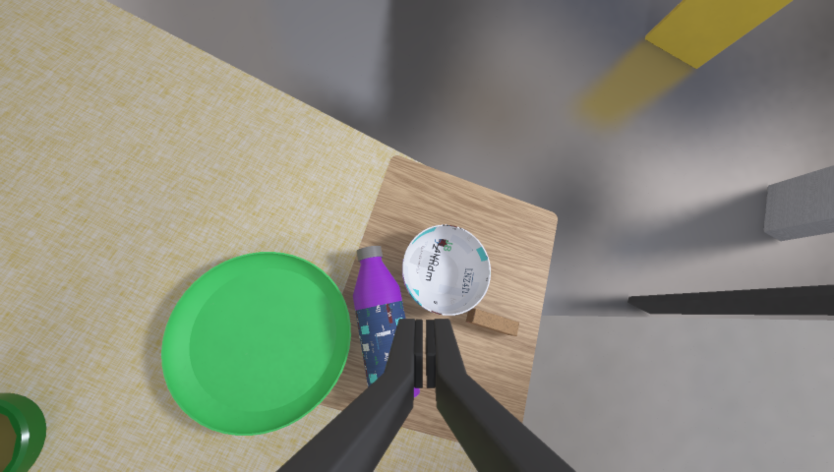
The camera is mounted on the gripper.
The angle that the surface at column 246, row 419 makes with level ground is 38°.
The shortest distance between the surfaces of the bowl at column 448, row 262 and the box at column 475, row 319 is 0.9 centimetres.
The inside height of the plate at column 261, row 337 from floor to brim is 1.8 centimetres.
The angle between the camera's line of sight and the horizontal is 73°.
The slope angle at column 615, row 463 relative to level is 90°.
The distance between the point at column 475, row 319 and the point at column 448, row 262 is 8.2 centimetres.
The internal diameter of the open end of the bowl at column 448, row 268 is 10.6 centimetres.
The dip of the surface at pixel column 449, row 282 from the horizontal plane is 1°.
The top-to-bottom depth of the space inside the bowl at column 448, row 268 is 4.3 centimetres.
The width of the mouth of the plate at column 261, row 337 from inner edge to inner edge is 18.6 centimetres.
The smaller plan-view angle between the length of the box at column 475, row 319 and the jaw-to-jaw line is 16°.
